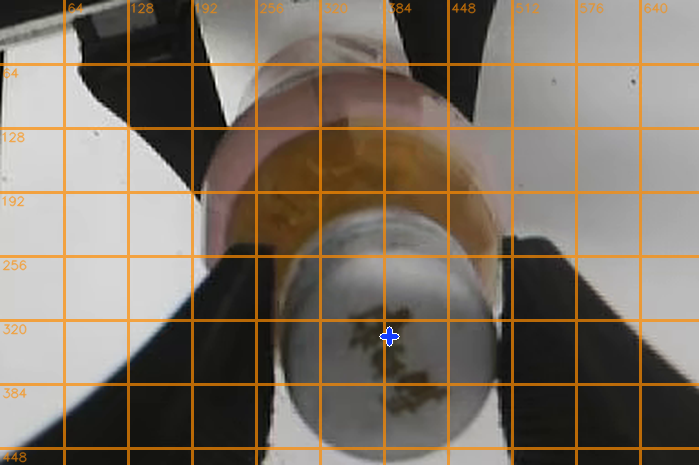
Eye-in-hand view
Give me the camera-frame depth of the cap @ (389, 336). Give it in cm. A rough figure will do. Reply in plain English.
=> The cap @ (389, 336) lies at roughly 11 cm from the camera.
